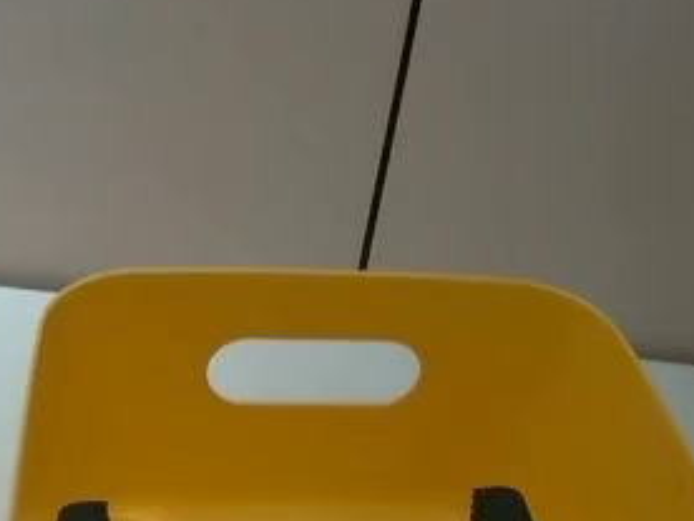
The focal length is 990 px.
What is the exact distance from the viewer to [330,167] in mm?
484

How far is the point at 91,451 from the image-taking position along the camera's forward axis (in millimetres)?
365

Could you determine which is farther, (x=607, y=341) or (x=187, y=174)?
(x=187, y=174)

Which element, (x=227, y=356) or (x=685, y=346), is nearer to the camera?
(x=227, y=356)

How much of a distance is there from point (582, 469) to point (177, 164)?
237 millimetres

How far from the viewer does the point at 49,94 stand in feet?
1.49

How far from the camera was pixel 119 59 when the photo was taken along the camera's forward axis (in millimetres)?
447

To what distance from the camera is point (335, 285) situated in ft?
1.16

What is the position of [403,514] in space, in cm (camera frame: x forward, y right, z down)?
(41.4, 2.4, 10.8)

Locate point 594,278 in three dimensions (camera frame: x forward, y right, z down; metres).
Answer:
(0.526, 0.126, 0.010)

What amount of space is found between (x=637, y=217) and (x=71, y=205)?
0.28m

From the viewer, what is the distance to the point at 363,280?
35.6 centimetres

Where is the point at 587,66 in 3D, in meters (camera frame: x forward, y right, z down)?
(0.457, 0.104, -0.083)

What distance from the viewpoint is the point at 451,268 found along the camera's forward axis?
1.703ft

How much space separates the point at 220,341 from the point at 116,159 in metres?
0.16

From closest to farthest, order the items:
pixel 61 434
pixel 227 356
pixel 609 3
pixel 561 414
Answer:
1. pixel 61 434
2. pixel 561 414
3. pixel 609 3
4. pixel 227 356

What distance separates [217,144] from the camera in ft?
1.55

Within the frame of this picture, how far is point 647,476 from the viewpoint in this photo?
0.33 metres

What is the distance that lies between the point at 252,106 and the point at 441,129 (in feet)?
0.29

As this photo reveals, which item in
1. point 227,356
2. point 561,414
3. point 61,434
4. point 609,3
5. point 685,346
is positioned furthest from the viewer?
point 685,346

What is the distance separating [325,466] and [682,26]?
239 millimetres

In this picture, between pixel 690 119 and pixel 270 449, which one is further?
pixel 690 119

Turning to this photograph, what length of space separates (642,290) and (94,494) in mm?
307
